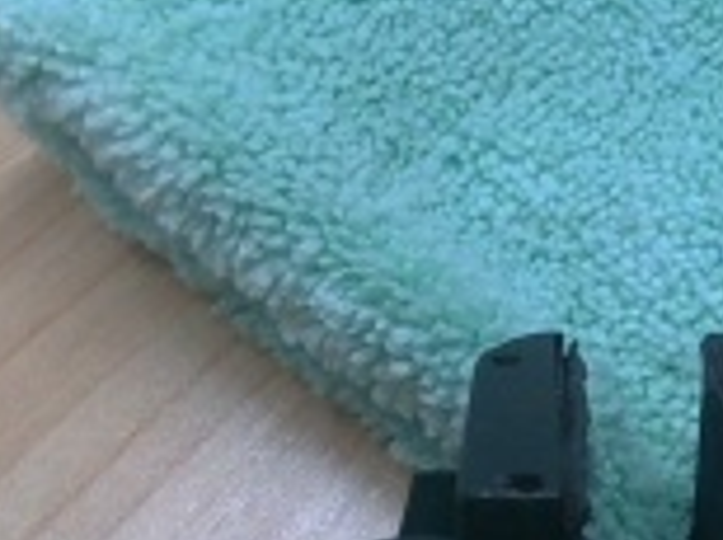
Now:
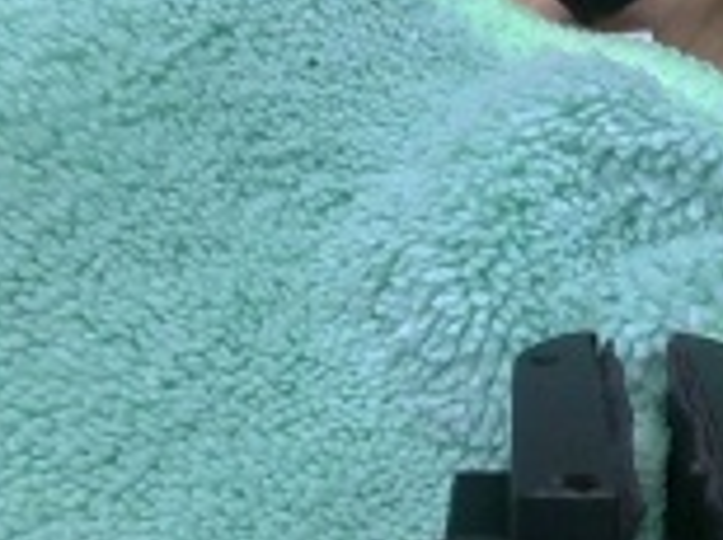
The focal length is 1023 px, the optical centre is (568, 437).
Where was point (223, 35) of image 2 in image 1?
out of view
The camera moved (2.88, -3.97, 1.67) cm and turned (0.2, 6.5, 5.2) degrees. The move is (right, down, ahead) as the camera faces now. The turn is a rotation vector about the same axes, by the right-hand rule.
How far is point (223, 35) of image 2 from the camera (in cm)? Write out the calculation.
Match in image 1: out of view, so can't triangulate
Depth by eye ≈ 11.5 cm
